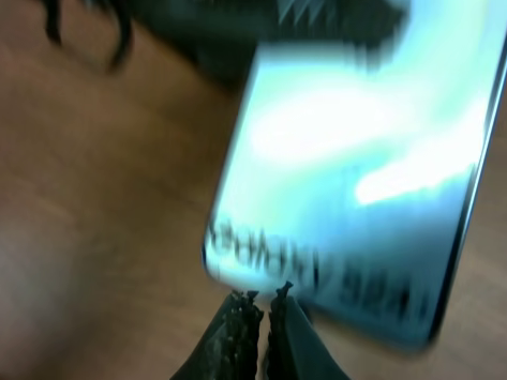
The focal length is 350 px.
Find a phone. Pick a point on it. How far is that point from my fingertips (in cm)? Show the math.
Where the fingertips would meet: pixel (268, 313), depth ≈ 9.5 cm
Phone: pixel (342, 207), depth ≈ 9.5 cm
Forward = object depth - fingertip depth = 9.5 - 9.5 = 0.0 cm
Right of the fingertips ≈ 2.0 cm
Down from the fingertips ≈ -2.9 cm
Total distance = √(forward² + right² + down²) = √(0.0² + 2.0² + (-2.9)²) = 3.5 cm
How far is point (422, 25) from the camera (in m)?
0.10
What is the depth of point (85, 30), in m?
0.53
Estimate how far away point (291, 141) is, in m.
0.10
